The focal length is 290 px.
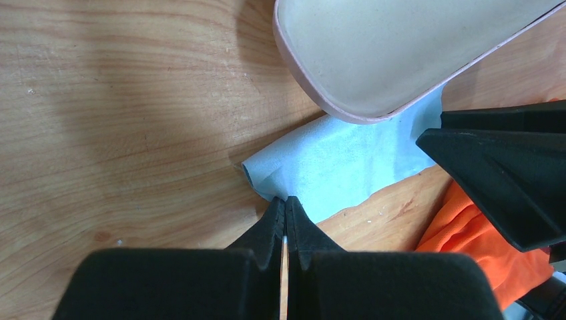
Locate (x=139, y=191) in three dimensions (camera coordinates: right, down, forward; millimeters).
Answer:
(-58, 11, 113)

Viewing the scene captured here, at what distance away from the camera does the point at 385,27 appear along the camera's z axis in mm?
122

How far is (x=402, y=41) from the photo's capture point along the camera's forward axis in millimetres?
122

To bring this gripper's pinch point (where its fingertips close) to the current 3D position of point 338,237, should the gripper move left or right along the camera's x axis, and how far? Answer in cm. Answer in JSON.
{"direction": "right", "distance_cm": 3.4}

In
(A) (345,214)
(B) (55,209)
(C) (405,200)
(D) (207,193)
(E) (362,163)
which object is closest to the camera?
(B) (55,209)

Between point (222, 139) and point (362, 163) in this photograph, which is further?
point (362, 163)

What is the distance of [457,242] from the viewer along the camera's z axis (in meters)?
0.228

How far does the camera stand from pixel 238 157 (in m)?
0.129

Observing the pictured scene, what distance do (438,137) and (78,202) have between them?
0.174 m

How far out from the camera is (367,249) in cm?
21.7

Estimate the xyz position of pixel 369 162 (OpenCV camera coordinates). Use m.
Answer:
(0.048, 0.000, 0.169)

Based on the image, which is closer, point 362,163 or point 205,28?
point 205,28

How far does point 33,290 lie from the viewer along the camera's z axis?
10.8 centimetres

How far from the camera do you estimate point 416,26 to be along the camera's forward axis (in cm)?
12.6

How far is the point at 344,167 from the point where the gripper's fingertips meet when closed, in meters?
0.037

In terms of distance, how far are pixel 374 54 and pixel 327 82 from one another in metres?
0.028

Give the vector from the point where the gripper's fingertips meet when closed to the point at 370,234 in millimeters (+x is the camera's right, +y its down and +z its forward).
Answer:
(60, 34, 61)

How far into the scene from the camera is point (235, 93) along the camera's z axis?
116 millimetres

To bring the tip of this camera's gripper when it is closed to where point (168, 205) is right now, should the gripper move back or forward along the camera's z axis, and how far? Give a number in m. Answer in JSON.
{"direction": "back", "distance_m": 0.028}

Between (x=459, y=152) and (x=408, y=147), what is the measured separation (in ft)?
0.096

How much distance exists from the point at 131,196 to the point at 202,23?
0.071 metres

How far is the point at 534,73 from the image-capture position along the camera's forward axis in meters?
0.235

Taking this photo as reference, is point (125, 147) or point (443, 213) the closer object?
point (125, 147)

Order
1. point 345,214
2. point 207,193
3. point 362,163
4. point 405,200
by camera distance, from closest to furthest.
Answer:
1. point 207,193
2. point 362,163
3. point 345,214
4. point 405,200

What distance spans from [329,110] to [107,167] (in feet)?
0.268

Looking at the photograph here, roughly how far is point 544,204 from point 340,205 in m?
0.100

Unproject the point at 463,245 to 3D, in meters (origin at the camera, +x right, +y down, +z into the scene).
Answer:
(0.139, 0.065, 0.227)
